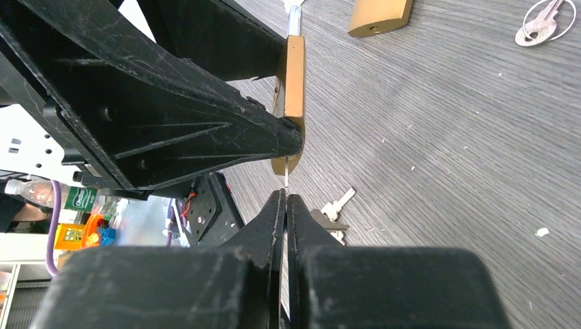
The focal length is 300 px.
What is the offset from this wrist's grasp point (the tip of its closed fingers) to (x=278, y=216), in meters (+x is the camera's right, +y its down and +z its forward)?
(-0.002, 0.001, -0.042)

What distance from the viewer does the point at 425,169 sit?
205mm

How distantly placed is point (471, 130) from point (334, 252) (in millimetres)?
192

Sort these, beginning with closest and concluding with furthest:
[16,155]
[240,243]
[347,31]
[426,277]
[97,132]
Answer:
[426,277] → [240,243] → [97,132] → [347,31] → [16,155]

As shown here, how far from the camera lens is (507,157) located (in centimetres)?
17.1

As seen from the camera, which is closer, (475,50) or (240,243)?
(240,243)

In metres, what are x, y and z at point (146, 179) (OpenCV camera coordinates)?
(-0.065, 0.006, 0.132)

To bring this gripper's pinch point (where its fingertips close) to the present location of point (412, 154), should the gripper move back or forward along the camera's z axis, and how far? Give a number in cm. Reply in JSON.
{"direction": "forward", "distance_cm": 6.5}

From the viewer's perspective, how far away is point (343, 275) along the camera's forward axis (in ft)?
0.107

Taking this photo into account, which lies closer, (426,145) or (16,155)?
(426,145)

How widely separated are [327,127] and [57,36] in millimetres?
224

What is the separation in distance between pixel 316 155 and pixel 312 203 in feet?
0.154

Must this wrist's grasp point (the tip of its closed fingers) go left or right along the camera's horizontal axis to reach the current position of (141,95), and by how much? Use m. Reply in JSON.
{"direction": "left", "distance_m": 0.053}

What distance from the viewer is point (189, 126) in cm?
12.2

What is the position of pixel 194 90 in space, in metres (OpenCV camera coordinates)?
(-0.034, -0.026, 0.104)

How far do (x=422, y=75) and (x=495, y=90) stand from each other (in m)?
0.053

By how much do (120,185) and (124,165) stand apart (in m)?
0.013

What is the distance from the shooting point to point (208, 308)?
0.030 metres

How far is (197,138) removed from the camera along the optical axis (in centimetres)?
13.0

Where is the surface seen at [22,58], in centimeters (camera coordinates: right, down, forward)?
(-7.3, -2.9, 8.0)

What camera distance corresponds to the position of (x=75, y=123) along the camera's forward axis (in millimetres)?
99

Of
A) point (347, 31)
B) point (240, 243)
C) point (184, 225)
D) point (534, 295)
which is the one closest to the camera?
point (240, 243)

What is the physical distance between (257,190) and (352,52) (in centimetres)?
18.1

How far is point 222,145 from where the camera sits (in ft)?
0.441

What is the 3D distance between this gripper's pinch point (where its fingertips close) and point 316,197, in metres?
0.129

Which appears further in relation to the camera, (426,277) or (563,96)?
(563,96)

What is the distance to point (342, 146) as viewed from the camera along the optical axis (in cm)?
26.6
